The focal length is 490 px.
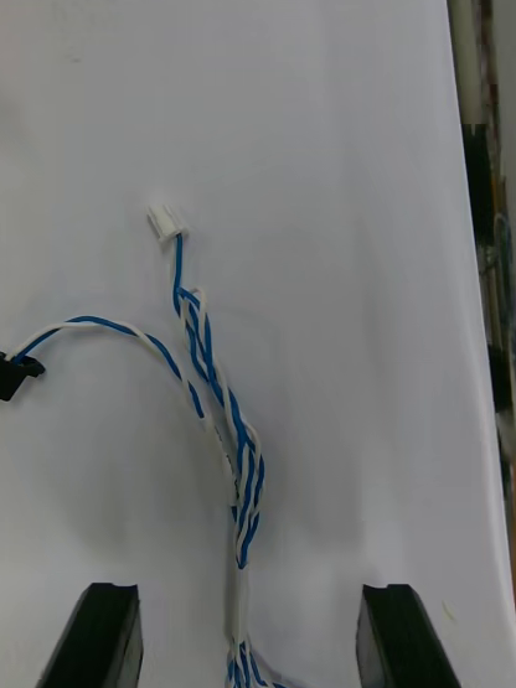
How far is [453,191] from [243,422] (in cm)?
6.6

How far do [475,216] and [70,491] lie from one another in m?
0.109

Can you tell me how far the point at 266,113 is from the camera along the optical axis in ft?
0.321

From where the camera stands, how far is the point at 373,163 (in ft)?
0.328

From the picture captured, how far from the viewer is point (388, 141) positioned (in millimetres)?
99

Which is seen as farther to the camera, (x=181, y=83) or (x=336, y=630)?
(x=336, y=630)

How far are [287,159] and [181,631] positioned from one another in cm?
11.6

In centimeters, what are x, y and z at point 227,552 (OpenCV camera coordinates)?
(-0.7, 5.1, 11.7)

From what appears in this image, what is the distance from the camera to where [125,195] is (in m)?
0.100

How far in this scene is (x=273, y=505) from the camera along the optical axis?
0.115 meters

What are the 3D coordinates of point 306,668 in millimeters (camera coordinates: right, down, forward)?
(13, 85, 124)

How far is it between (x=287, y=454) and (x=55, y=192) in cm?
7.5

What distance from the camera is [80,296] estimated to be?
0.104 m

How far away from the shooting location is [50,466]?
0.112 m

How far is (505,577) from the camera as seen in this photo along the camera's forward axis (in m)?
0.119

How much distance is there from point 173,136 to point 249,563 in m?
0.098

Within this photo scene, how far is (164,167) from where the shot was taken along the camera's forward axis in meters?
0.099

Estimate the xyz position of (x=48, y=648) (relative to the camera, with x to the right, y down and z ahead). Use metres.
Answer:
(-0.054, 0.079, 0.122)

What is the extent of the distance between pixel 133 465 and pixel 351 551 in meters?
0.057

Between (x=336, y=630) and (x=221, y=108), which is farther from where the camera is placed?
(x=336, y=630)
